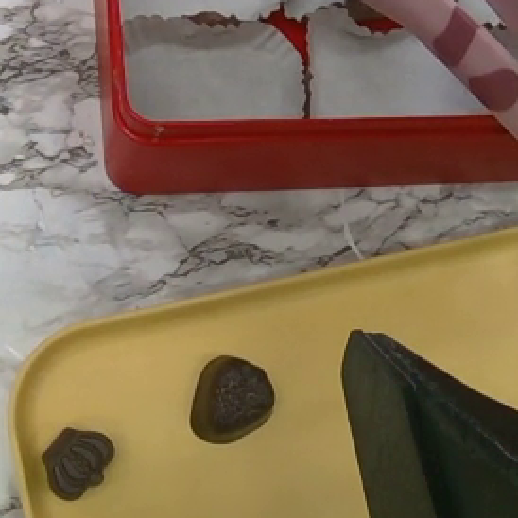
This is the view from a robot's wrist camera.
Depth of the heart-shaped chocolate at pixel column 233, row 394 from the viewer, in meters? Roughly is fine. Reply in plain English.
The z-distance from the camera to the heart-shaped chocolate at pixel column 233, row 394 is 0.27 meters.
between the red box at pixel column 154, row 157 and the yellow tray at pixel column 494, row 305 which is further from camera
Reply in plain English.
Comparing the red box at pixel column 154, row 157 with the yellow tray at pixel column 494, row 305, the object at greater depth is the yellow tray.
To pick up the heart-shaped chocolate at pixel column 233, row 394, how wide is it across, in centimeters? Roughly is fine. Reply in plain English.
The width across the heart-shaped chocolate at pixel column 233, row 394 works out to 3 centimeters.
